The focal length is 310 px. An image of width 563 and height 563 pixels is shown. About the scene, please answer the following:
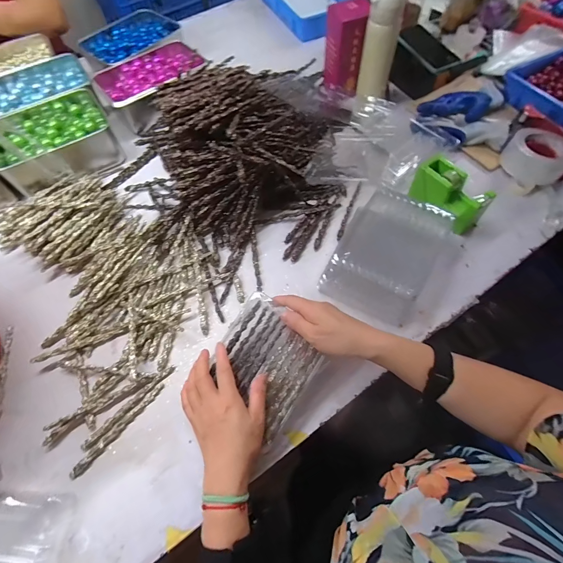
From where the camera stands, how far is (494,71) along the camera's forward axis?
712 mm

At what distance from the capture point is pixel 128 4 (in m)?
1.063

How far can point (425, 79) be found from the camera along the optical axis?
691mm

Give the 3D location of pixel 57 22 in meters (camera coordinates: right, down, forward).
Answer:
(-0.618, -0.713, 0.846)

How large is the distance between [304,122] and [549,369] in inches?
42.97

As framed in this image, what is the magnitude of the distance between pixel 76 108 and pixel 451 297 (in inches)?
33.90

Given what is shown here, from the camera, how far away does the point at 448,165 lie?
1.781 feet

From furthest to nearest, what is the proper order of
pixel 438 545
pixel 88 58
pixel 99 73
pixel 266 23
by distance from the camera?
pixel 266 23, pixel 88 58, pixel 99 73, pixel 438 545

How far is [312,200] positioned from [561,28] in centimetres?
73.4

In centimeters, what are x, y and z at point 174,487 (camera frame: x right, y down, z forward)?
(-14.0, 27.0, 40.3)

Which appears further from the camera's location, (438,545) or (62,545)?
(62,545)

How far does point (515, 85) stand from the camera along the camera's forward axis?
0.675m

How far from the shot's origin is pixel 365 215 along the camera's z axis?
551 millimetres

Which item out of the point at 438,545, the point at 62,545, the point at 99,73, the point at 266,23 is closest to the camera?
the point at 438,545

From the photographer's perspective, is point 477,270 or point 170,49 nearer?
point 477,270

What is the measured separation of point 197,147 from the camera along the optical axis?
54.2 cm

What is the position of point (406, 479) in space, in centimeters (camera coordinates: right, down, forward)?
(14.4, 22.9, 35.6)

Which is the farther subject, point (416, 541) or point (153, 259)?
point (153, 259)

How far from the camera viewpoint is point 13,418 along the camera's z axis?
45.1 centimetres

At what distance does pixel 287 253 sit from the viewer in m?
0.559

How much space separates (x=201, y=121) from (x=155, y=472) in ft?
1.732

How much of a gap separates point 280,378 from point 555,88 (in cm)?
83.4

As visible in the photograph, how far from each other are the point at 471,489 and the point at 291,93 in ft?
2.661
